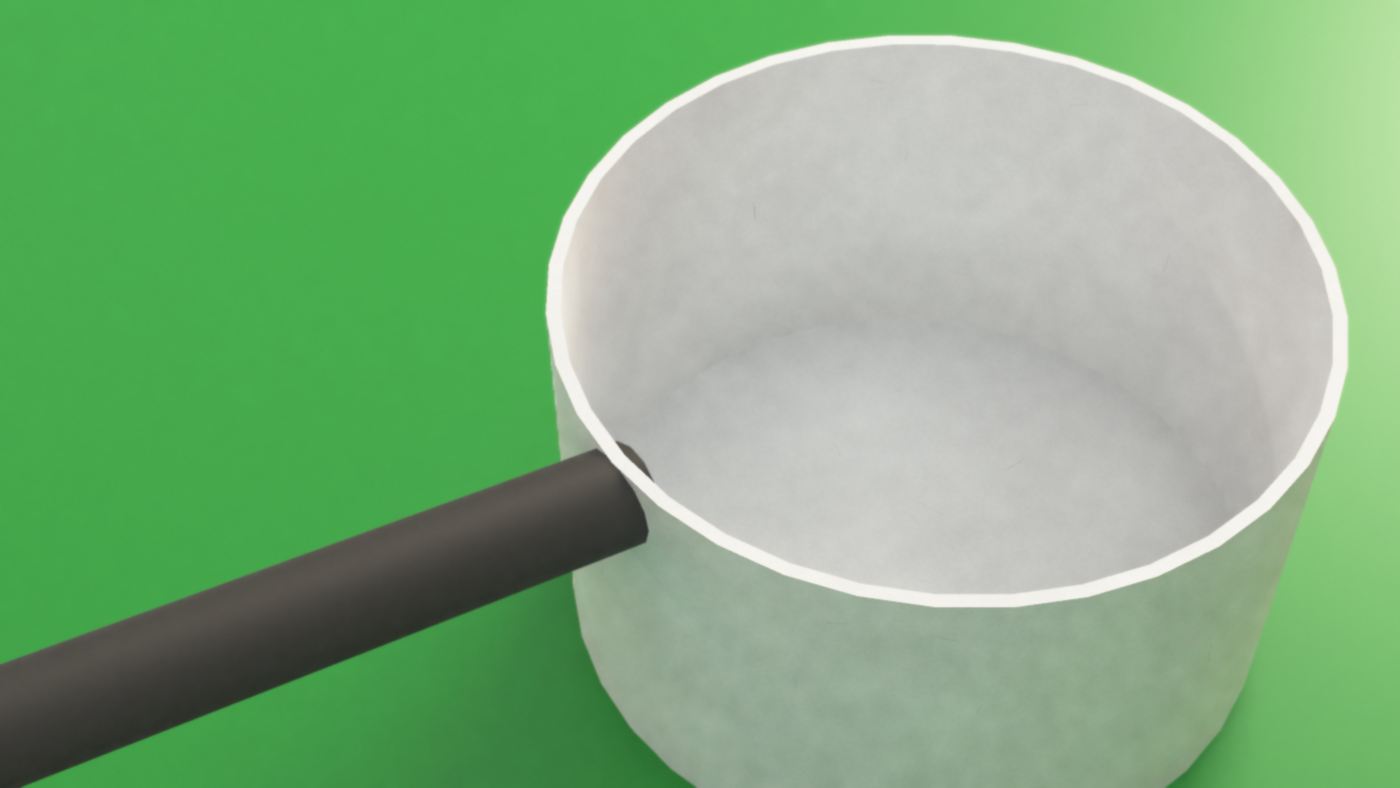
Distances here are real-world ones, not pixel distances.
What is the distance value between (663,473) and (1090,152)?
13.0cm

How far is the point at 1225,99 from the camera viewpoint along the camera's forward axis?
0.705 m

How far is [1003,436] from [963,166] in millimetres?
69

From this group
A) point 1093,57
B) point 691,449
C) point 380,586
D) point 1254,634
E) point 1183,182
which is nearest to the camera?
point 380,586

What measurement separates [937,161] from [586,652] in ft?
0.487

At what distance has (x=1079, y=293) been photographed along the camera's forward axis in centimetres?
61.4

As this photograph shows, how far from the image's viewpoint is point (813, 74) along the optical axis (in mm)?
575

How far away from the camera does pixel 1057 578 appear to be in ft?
1.908

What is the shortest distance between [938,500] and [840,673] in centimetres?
12.1

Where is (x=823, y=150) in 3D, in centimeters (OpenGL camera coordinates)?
(3.0, 5.9, -59.3)

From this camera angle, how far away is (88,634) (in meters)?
0.434

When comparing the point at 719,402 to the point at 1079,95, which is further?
the point at 719,402

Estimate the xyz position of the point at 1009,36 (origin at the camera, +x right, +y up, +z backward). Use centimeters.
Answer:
(9.2, 10.7, -72.4)

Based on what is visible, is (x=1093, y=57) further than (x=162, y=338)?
Yes

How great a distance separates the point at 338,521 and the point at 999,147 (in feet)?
0.611

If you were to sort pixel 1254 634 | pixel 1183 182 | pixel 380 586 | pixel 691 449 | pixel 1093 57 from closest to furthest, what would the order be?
pixel 380 586
pixel 1254 634
pixel 1183 182
pixel 691 449
pixel 1093 57

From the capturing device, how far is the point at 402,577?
45.7cm

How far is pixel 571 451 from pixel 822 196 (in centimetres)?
12.3

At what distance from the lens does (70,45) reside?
2.361ft

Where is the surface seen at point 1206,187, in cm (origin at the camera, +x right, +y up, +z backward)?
(11.7, 4.8, -56.3)

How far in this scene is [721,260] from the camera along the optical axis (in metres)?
0.604

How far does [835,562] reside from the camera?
0.584 metres

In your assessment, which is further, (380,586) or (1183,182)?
(1183,182)
